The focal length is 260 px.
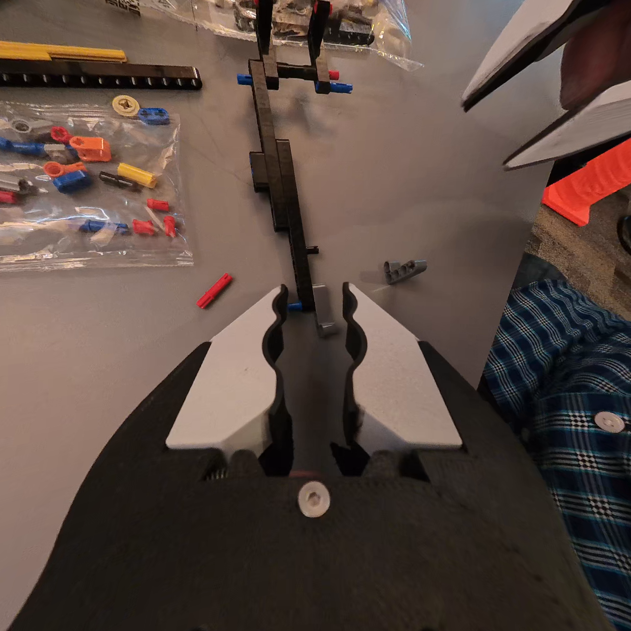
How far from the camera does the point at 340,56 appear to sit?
198 mm

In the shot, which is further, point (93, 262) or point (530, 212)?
point (530, 212)

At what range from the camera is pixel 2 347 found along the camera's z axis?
11.8 cm

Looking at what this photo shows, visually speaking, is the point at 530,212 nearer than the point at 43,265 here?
No

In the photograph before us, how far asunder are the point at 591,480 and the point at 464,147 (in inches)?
9.76

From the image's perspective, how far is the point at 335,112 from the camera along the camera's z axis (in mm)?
189

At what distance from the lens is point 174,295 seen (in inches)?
5.54

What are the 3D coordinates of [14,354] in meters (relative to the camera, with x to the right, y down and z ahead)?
(-0.135, 0.017, 0.118)

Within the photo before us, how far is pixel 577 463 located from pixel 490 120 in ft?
0.89

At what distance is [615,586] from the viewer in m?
0.14

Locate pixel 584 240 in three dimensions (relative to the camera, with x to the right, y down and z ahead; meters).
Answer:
(1.398, -0.392, 1.376)

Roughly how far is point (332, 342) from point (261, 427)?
97 mm

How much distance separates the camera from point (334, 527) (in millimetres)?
45

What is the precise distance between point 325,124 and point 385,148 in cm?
4.7

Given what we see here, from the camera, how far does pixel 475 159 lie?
0.726ft

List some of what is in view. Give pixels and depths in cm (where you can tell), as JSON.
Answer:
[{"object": "blue pin", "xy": [293, 306]}, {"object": "grey table", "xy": [427, 171], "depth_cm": 20.5}, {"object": "loose red pin", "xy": [214, 291], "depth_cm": 14.2}, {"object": "grey connector", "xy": [404, 271], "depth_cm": 16.3}, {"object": "long black beam assembly", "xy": [278, 177], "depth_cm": 15.4}]

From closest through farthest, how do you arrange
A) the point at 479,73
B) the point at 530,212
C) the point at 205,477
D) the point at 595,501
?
the point at 205,477 < the point at 479,73 < the point at 595,501 < the point at 530,212

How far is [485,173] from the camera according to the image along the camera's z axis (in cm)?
22.2
